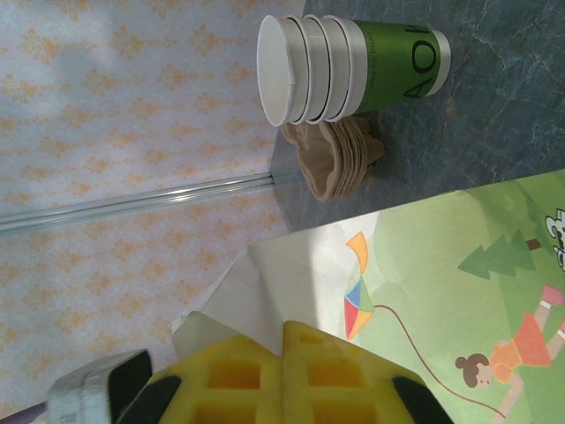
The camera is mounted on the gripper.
I want to know how far the spot at pixel x=521, y=172 is from the camera. No need to be exact. I'd estimate 0.27 m.
From where this photo was taken, how far away is the spot at pixel x=49, y=107? No need to be exact. It's 0.61 m away.
Measured from the camera, is the spot at pixel x=317, y=300 farther than the spot at pixel x=497, y=326? no
please estimate depth for the spot at pixel x=89, y=408
No need to be exact. It's 0.13 m away.
Say whether the spot at pixel x=491, y=385 is located less than 0.06 m from the camera that shot this. no
What is the depth value of the spot at pixel x=157, y=177? No need to be exact. 0.87 m from the camera.
